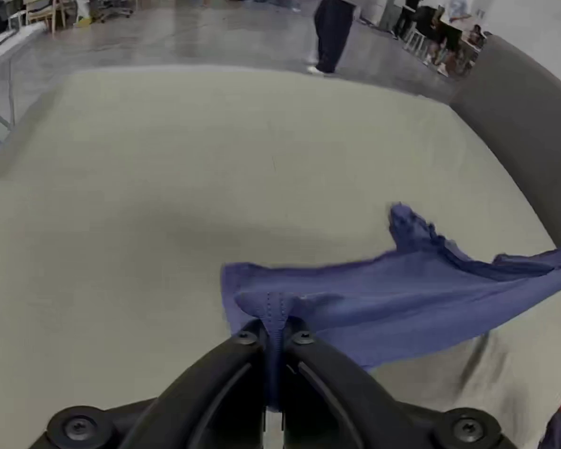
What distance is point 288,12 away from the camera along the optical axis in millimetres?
4173

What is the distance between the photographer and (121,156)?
0.569m

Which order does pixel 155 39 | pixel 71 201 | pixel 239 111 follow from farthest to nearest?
pixel 155 39
pixel 239 111
pixel 71 201

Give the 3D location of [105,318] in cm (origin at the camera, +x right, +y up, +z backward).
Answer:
(-28.5, -16.2, -36.8)

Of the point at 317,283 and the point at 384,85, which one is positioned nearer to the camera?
the point at 317,283

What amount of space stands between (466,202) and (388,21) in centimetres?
655.4

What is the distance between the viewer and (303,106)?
2.817 ft

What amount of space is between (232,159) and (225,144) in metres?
0.061

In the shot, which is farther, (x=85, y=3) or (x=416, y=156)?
(x=85, y=3)

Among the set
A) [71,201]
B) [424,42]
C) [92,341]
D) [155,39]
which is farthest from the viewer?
[424,42]

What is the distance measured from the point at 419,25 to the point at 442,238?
211.97 inches

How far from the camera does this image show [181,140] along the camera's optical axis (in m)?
0.640

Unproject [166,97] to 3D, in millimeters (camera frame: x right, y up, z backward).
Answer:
(-366, 404, -748)

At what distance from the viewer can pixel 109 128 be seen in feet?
2.026

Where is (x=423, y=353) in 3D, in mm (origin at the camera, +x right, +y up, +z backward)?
(272, -250, -432)

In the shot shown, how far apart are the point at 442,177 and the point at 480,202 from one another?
6.83 inches

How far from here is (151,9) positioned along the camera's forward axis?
10.456ft

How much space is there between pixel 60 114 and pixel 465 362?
127.4cm

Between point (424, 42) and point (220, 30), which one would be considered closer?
point (220, 30)

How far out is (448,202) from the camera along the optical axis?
0.717 metres

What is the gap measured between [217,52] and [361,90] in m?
1.874

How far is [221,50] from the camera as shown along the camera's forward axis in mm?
2262

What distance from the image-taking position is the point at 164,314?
40.0 centimetres
